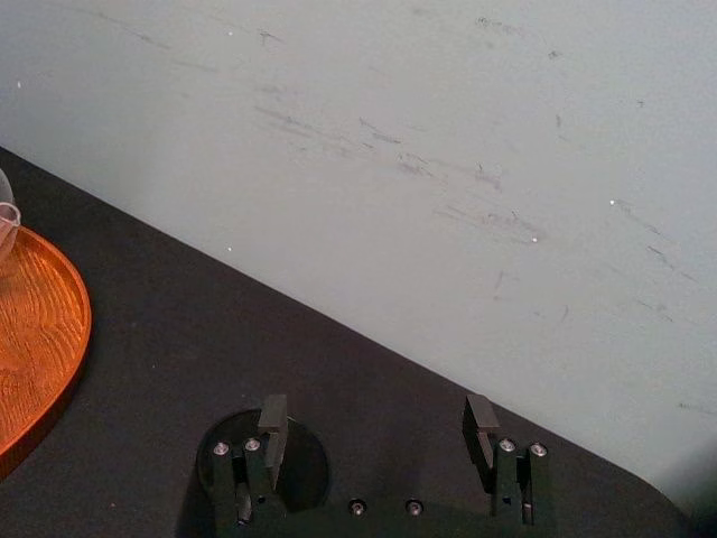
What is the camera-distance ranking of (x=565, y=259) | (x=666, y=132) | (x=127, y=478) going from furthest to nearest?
(x=565, y=259) → (x=666, y=132) → (x=127, y=478)

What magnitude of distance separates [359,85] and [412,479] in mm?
311

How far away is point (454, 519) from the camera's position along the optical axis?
118mm

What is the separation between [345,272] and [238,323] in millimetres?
113

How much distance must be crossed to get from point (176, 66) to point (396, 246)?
0.877ft

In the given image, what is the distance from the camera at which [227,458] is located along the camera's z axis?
14.7 centimetres

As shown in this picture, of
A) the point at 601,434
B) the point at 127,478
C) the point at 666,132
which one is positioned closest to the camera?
the point at 127,478

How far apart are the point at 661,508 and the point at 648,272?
0.703 feet

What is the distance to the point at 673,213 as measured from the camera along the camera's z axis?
328mm

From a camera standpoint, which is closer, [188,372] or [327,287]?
[188,372]

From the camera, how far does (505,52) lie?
32.4 centimetres

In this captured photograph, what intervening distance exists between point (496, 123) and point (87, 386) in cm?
34.7

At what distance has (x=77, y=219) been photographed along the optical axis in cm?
44.6

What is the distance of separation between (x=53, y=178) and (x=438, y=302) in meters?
0.453

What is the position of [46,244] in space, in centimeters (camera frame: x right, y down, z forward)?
(-26.6, -2.6, 36.9)

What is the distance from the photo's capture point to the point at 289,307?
1.466 feet

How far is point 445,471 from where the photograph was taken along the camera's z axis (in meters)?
0.334

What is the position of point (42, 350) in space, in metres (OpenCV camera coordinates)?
(-0.211, 0.049, 0.288)

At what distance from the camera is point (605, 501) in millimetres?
368

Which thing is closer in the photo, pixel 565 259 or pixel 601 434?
pixel 565 259

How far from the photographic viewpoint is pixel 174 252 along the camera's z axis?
17.96 inches

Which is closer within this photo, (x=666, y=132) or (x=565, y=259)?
(x=666, y=132)

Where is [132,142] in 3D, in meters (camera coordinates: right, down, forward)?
(-0.239, -0.140, 0.459)
